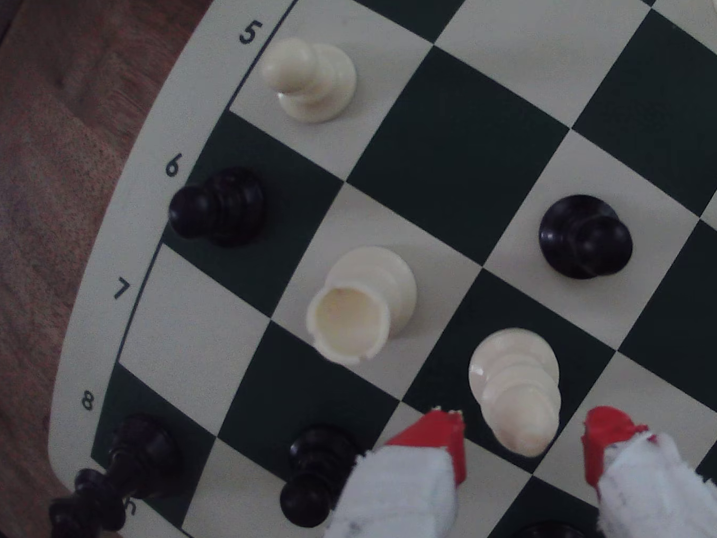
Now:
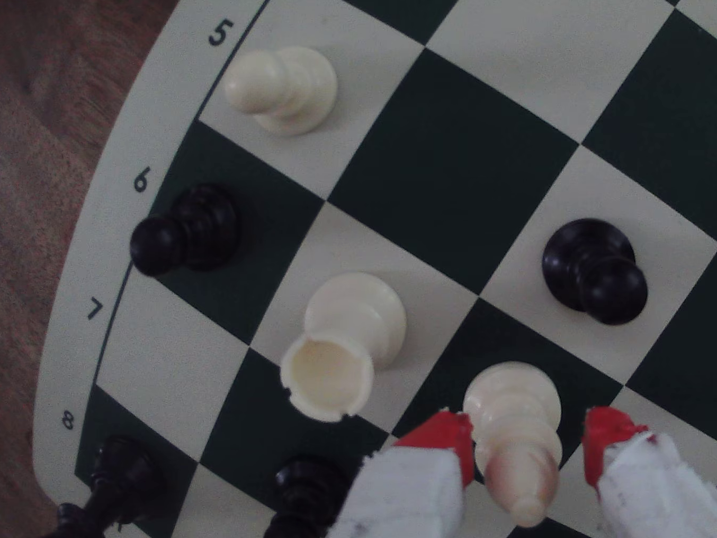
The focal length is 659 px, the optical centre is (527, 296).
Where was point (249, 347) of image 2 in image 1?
[270, 320]
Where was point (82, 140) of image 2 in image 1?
[115, 130]
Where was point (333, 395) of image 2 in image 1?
[353, 342]
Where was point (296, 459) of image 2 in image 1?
[311, 428]
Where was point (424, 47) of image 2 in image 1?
[433, 45]
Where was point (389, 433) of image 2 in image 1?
[399, 401]
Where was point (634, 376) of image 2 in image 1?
[625, 341]
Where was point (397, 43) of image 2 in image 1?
[409, 42]
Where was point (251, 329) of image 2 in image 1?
[273, 302]
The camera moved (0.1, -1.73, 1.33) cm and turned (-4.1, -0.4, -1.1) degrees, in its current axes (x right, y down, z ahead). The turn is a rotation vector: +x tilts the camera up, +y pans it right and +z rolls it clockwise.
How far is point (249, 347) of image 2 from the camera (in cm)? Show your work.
Same point in image 1: (270, 320)
Lens distortion: too large to triangulate
Depth by eye ~ 13.1 cm
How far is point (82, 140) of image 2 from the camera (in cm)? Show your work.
Same point in image 1: (115, 130)
Lens distortion: too large to triangulate
Depth by eye ~ 11.7 cm
